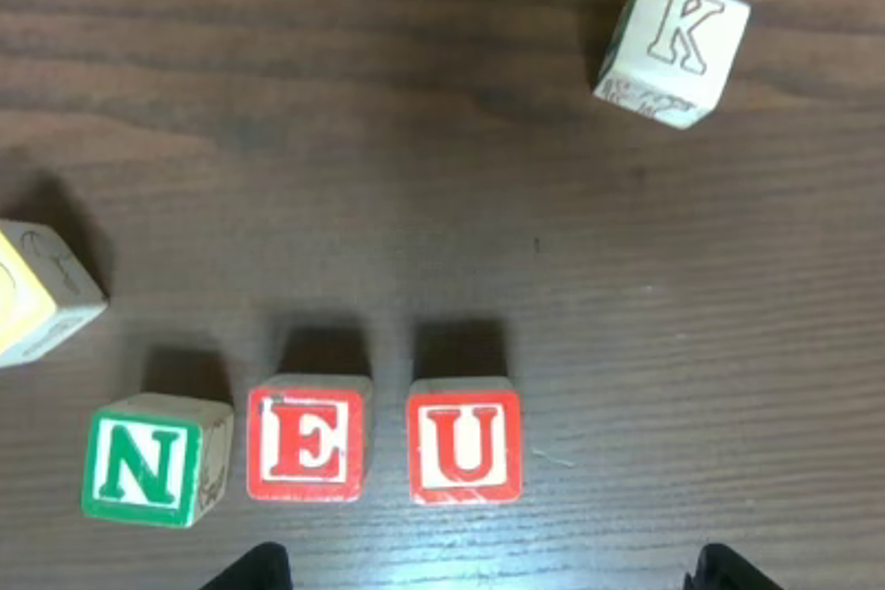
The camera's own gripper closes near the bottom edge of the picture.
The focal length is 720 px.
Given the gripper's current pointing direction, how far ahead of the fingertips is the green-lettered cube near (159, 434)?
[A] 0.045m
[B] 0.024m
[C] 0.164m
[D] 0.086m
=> D
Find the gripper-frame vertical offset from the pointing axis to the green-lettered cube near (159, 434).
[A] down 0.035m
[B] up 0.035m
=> A
